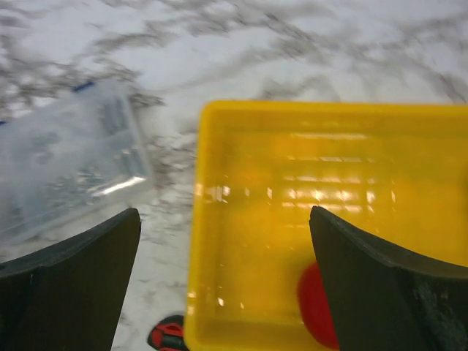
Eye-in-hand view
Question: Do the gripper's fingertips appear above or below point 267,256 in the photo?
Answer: Above.

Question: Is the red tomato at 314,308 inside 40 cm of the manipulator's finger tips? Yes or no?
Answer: Yes.

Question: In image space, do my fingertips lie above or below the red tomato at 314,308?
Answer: Above.

